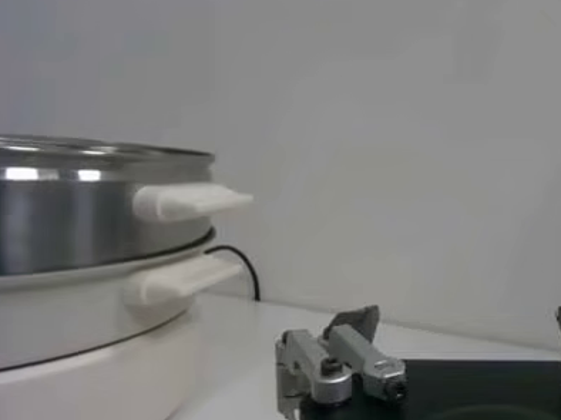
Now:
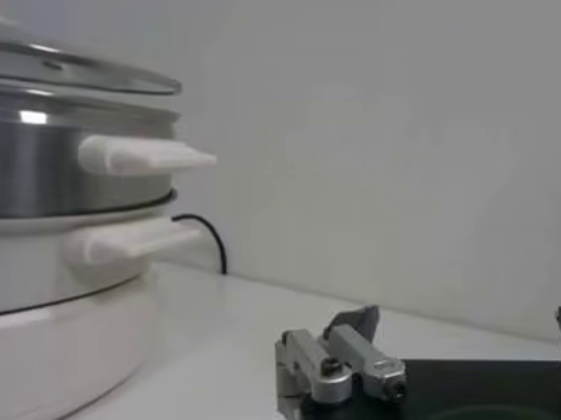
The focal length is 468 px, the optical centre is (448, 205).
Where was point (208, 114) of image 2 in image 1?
[235, 147]
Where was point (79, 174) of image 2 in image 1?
[133, 223]
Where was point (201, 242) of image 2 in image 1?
[240, 274]
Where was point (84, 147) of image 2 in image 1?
[138, 198]
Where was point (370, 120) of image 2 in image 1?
[390, 145]
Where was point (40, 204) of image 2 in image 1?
[100, 253]
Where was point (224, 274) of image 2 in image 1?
[257, 300]
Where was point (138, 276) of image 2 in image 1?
[185, 311]
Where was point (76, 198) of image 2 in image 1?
[129, 245]
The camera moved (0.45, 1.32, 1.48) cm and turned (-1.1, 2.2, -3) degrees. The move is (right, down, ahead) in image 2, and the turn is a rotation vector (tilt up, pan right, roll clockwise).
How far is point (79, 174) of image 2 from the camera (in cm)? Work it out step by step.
Same point in image 1: (133, 223)
Lens distortion: small
Corrected for the turn = (133, 223) rotated by (1.1, -2.2, 3) degrees = (106, 197)
Disparity in x = 106 − 79 = 27 px
Pixels from centre = 106 − 448 = -342 px
Depth = (focal length × move right − pixels from centre × move ahead) / disparity = (468 × 0.45 − (-342) × 1.48) / 27 = (210.6 − (-506.16)) / 27 = 716.76 / 27 = 26.5 cm
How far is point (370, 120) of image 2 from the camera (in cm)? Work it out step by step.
Same point in image 1: (390, 145)
Lens distortion: small
Corrected for the turn = (390, 145) rotated by (1.1, -2.2, 3) degrees = (375, 132)
Disparity in y = 132 − 120 = 12 px
Pixels from centre = 132 − 205 = -73 px
Depth = (focal length × move down − pixels from centre × move ahead) / disparity = (468 × 1.32 − (-73) × 1.48) / 12 = (617.76 − (-108.04)) / 12 = 725.8 / 12 = 60.5 cm
